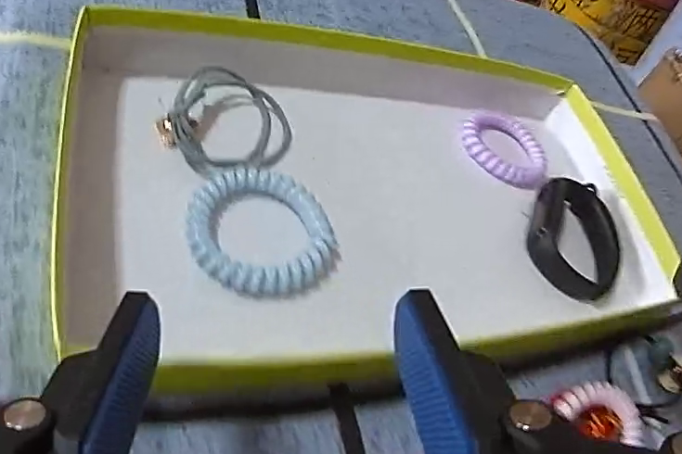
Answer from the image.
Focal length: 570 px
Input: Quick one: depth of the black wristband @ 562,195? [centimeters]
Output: It's 25.2 cm away.
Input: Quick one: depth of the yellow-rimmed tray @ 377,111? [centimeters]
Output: It's 27.8 cm away.
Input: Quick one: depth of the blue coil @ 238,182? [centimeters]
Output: It's 21.5 cm away.
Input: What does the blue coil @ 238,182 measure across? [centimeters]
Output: It's about 5.3 cm across.
